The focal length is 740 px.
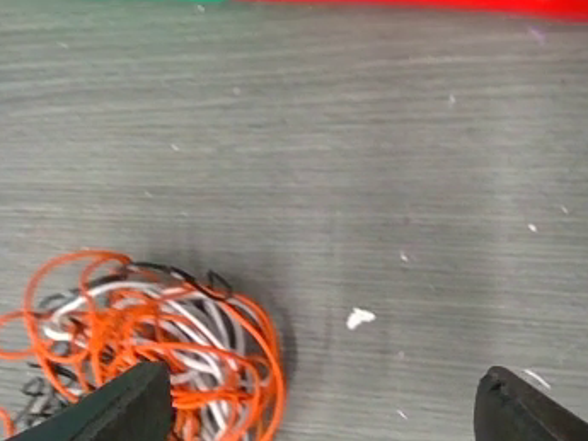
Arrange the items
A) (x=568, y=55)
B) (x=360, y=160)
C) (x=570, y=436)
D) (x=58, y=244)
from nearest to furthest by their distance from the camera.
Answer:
(x=570, y=436), (x=568, y=55), (x=360, y=160), (x=58, y=244)

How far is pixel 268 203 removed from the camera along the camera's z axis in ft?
0.909

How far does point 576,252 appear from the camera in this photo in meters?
0.238

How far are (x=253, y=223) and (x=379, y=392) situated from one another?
78 millimetres

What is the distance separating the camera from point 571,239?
239mm

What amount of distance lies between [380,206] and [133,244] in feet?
0.332

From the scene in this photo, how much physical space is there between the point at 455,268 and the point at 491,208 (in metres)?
0.024

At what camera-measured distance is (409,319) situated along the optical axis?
0.257m

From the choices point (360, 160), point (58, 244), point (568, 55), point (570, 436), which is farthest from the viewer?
point (58, 244)

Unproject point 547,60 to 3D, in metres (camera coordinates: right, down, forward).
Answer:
(0.084, -0.052, 0.244)

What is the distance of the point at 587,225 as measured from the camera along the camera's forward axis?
23.8 cm

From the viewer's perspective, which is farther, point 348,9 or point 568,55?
point 348,9

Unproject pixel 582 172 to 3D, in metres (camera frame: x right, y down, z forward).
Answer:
(0.094, -0.015, 0.239)

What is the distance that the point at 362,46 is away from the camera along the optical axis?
266 millimetres

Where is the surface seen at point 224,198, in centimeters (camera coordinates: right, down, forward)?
(-2.6, -0.8, 28.3)

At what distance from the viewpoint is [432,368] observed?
0.833 ft

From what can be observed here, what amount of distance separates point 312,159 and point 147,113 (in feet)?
0.232

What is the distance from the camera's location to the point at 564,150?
0.241 metres

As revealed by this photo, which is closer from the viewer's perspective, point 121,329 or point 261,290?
point 121,329

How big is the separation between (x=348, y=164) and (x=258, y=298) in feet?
0.198

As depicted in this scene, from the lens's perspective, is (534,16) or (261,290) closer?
(534,16)

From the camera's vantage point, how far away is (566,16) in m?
0.232

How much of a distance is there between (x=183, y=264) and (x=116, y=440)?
176 mm
